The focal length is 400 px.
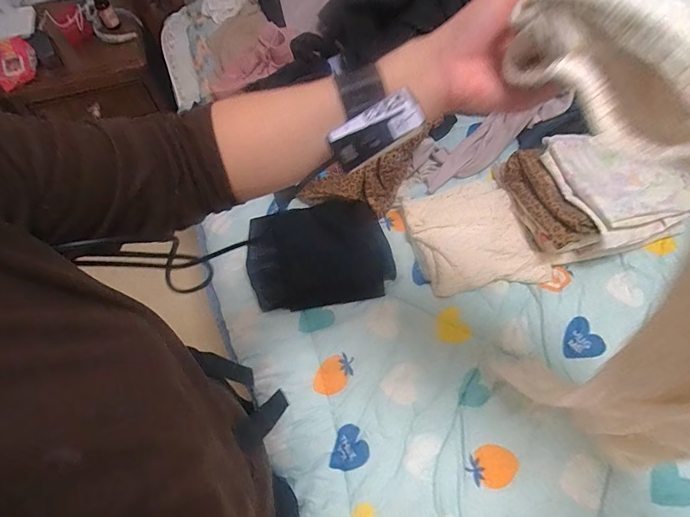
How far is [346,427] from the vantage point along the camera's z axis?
0.790 meters

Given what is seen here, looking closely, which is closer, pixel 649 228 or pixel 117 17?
pixel 649 228

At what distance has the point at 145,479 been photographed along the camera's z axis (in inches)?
8.05

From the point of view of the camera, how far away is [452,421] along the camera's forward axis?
805 millimetres

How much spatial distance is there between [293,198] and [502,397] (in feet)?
2.050

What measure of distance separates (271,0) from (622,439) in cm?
124.0

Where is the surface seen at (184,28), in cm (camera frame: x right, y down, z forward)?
(-51.8, -74.1, 125.0)

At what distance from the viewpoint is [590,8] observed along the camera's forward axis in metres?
0.238

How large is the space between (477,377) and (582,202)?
0.415m

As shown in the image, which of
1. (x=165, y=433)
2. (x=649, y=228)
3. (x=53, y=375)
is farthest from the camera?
(x=649, y=228)

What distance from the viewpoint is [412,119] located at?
27.1cm

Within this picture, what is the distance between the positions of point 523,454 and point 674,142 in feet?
2.365

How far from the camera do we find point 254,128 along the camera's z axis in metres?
0.322

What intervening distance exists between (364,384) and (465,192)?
1.695ft

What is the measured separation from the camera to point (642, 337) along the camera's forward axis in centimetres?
57.0

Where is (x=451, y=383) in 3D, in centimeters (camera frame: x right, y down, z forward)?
(21.9, 26.0, 83.8)

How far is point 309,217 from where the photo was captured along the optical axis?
3.111 feet

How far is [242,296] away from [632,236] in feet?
2.724

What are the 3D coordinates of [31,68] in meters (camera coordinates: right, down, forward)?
(-1.109, -0.674, 1.342)

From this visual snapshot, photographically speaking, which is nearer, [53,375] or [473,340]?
[53,375]

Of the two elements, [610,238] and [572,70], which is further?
[610,238]

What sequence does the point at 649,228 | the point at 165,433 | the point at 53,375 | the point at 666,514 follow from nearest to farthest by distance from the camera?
the point at 53,375
the point at 165,433
the point at 666,514
the point at 649,228

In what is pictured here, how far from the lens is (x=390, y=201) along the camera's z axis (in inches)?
38.72
